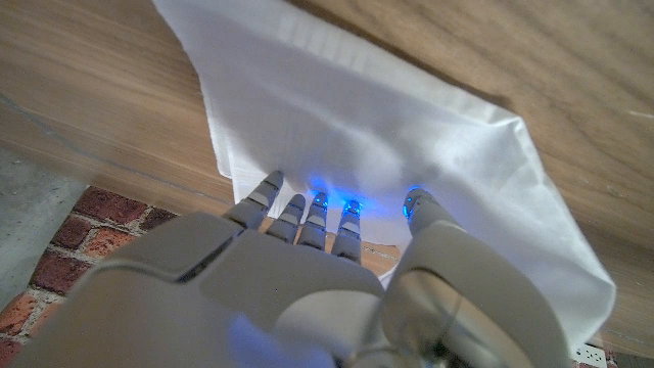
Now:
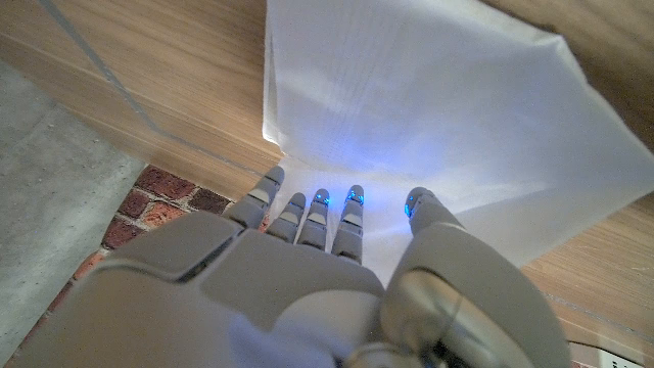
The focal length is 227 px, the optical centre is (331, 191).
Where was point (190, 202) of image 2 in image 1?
[142, 226]
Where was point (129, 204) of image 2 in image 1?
[65, 234]
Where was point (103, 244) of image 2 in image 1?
[32, 284]
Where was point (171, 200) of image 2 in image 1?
[118, 225]
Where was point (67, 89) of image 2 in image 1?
out of view
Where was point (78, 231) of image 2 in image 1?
[0, 269]
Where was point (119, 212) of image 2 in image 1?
[52, 243]
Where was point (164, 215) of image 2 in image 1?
[110, 242]
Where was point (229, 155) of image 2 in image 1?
[173, 179]
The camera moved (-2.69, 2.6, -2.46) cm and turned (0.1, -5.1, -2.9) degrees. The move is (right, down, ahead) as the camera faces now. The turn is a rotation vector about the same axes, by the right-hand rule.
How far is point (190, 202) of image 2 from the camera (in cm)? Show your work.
In image 1: (142, 226)
Lens distortion: small
With the camera's turn undone = (142, 226) rotated by (-0.1, 5.1, 2.9) degrees = (172, 216)
Shift in x = 172 − 190 = -18 px
Pixels from centre = 172 − 331 = -159 px
Depth = (focal length × move right − pixels from centre × move ahead) ÷ shift = (227 × (-2.69) − (-159) × (-2.46)) ÷ (-18) = (-610.63 − 391.14) ÷ (-18) = -1001.77 ÷ (-18) = 55.7 cm
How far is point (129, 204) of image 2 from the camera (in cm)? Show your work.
In image 1: (65, 234)
Lens distortion: small
With the camera's turn undone = (65, 234) rotated by (-0.1, 5.1, 2.9) degrees = (107, 219)
Shift in x = 107 − 129 = -22 px
Pixels from centre = 107 − 331 = -224 px
Depth = (focal length × move right − pixels from centre × move ahead) ÷ shift = (227 × (-2.69) − (-224) × (-2.46)) ÷ (-22) = (-610.63 − 551.04) ÷ (-22) = -1161.67 ÷ (-22) = 52.8 cm
